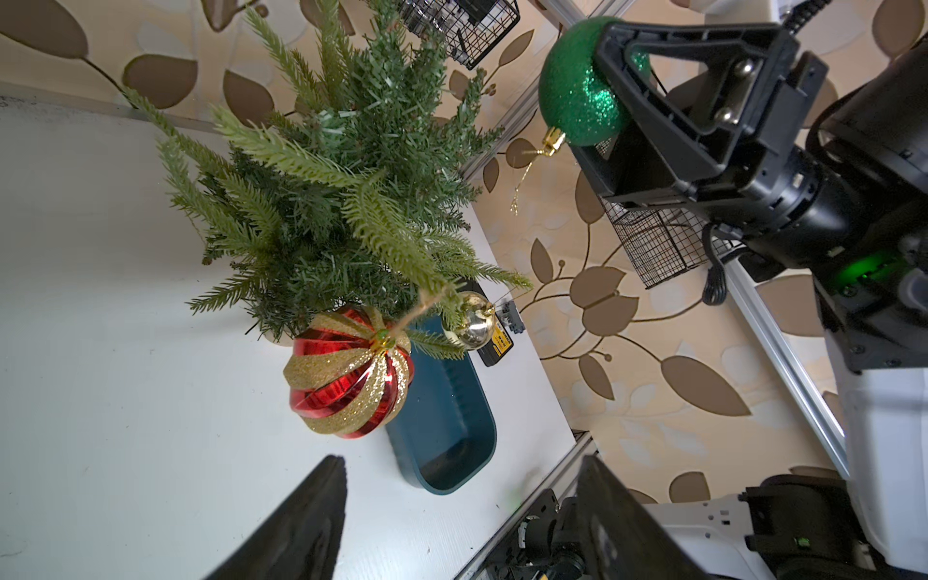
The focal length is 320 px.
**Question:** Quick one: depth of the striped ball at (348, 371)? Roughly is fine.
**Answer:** 0.17m

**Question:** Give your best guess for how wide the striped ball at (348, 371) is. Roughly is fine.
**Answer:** 0.07m

